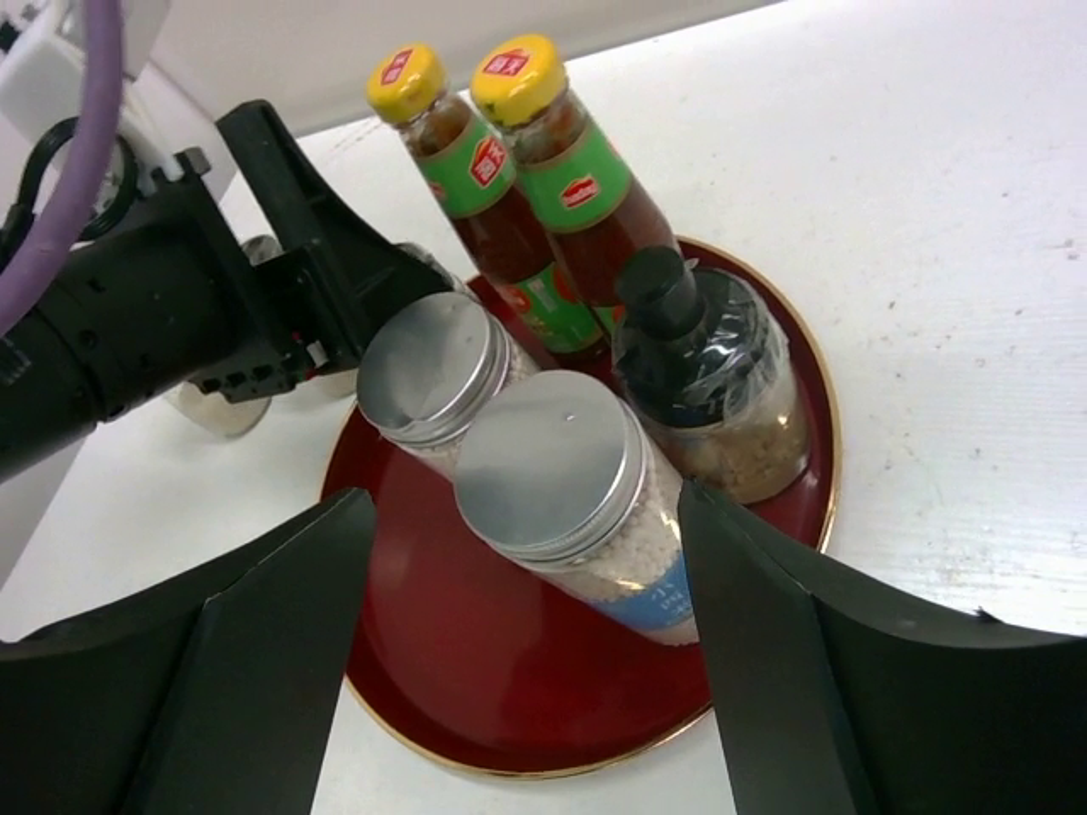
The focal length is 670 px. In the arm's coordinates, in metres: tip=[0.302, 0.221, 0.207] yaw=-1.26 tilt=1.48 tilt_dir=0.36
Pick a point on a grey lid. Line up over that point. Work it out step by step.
Grey lid: pixel (552, 454)
Going straight down, the gripper lands at: (734, 669)
Gap right in the image ≈ -0.008 m
Gap up in the image ≈ 0.030 m
Image right, in the arm's axes = (cos(yaw), sin(yaw)) = (cos(-1.26), sin(-1.26)) = (0.306, -0.952)
Image up, in the arm's axes = (-sin(yaw), cos(yaw)) = (0.952, 0.306)
Move = gap right × image right + gap up × image up = -0.008 × (0.306, -0.952) + 0.030 × (0.952, 0.306) = (0.026, 0.017) m
Goal = tip + move = (0.302, 0.221) + (0.026, 0.017) = (0.328, 0.238) m
Distance to move = √(0.026² + 0.017²) = 0.031 m
Lined up to begin with (within 0.02 m)? 0.031 ≥ 0.02, so no
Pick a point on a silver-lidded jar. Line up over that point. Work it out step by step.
Silver-lidded jar: pixel (568, 491)
Going straight down, the gripper lands at: (734, 669)
Gap right in the image ≈ -0.005 m
Gap up in the image ≈ 0.017 m
Image right, in the arm's axes = (cos(yaw), sin(yaw)) = (cos(-1.26), sin(-1.26)) = (0.306, -0.952)
Image up, in the arm's axes = (-sin(yaw), cos(yaw)) = (0.952, 0.306)
Move = gap right × image right + gap up × image up = -0.005 × (0.306, -0.952) + 0.017 × (0.952, 0.306) = (0.015, 0.010) m
Goal = tip + move = (0.302, 0.221) + (0.015, 0.010) = (0.317, 0.231) m
Distance to move = √(0.015² + 0.010²) = 0.018 m
Lined up to begin with (within 0.02 m)? 0.018 < 0.02, so yes
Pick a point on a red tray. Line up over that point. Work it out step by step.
Red tray: pixel (488, 671)
Going straight down, the gripper lands at: (734, 669)
Gap right in the image ≈ -0.121 m
Gap up in the image ≈ 0.012 m
Image right, in the arm's axes = (cos(yaw), sin(yaw)) = (cos(-1.26), sin(-1.26)) = (0.306, -0.952)
Image up, in the arm's axes = (-sin(yaw), cos(yaw)) = (0.952, 0.306)
Move = gap right × image right + gap up × image up = -0.121 × (0.306, -0.952) + 0.012 × (0.952, 0.306) = (-0.026, 0.119) m
Goal = tip + move = (0.302, 0.221) + (-0.026, 0.119) = (0.276, 0.340) m
Distance to move = √((-0.026)² + 0.119²) = 0.122 m
Lined up to begin with (within 0.02 m)? 0.122 ≥ 0.02, so no
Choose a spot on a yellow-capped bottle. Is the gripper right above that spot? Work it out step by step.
Yellow-capped bottle: pixel (598, 216)
Going straight down, the gripper lands at: (734, 669)
Gap right in the image ≈ 0.004 m
Gap up in the image ≈ 0.141 m
Image right, in the arm's axes = (cos(yaw), sin(yaw)) = (cos(-1.26), sin(-1.26)) = (0.306, -0.952)
Image up, in the arm's axes = (-sin(yaw), cos(yaw)) = (0.952, 0.306)
Move = gap right × image right + gap up × image up = 0.004 × (0.306, -0.952) + 0.141 × (0.952, 0.306) = (0.135, 0.039) m
Goal = tip + move = (0.302, 0.221) + (0.135, 0.039) = (0.437, 0.260) m
Distance to move = √(0.135² + 0.039²) = 0.141 m
Lined up (within 0.02 m)? 0.141 ≥ 0.02, so no
